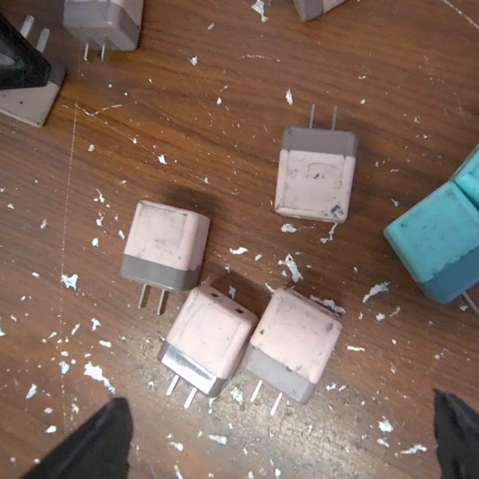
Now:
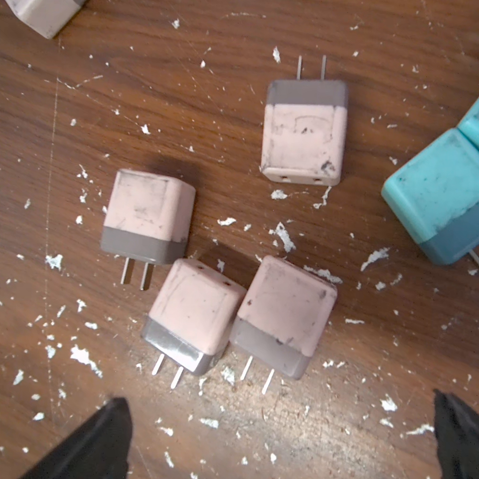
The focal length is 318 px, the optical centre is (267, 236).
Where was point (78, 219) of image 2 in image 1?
[94, 241]
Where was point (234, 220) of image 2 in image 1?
[245, 250]
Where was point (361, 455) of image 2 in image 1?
[359, 472]
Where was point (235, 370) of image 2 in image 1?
[244, 391]
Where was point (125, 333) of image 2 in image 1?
[138, 352]
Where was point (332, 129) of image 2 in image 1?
[341, 176]
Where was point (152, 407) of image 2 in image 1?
[163, 423]
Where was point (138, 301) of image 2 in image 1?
[152, 322]
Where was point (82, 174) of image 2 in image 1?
[99, 198]
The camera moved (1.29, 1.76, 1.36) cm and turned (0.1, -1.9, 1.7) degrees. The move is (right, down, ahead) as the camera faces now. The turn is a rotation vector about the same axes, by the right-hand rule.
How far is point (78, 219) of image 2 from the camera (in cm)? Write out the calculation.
Same point in image 1: (94, 241)
Lens distortion: small
Corrected for the turn = (94, 241) rotated by (-0.1, 1.9, -1.7) degrees = (108, 246)
Shift in x = 108 - 78 = 30 px
Pixels from centre = 108 - 267 = -159 px
Depth = (focal length * move right - pixels from centre * move ahead) / shift = (318 * 1.29 - (-159) * 1.36) / 30 = (410.22 - (-216.24)) / 30 = 626.46 / 30 = 20.9 cm
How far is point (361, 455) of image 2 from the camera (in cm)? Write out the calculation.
Same point in image 1: (359, 472)
Lens distortion: small, but non-square pixels can throw off triangulation
Estimated depth: about 16.8 cm
